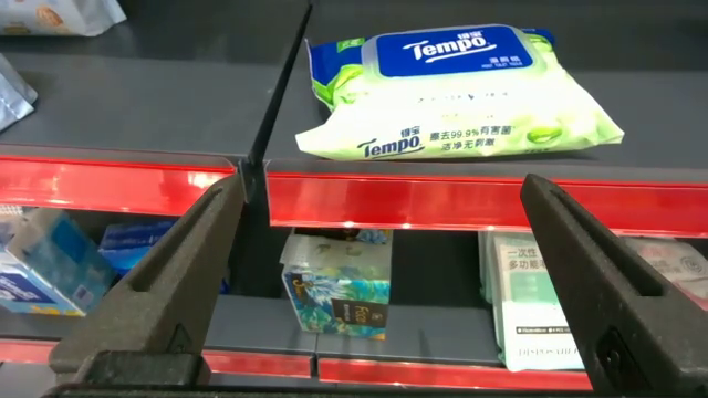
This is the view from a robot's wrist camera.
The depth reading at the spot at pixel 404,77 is 9.2 inches.
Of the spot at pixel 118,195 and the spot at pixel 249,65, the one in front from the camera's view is the spot at pixel 118,195.
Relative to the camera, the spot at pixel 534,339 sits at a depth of 20.7 inches.
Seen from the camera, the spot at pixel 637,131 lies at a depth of 10.6 inches.
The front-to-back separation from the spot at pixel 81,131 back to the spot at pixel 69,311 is 12.6 inches.
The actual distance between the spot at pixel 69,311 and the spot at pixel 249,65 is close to 21.2 inches.
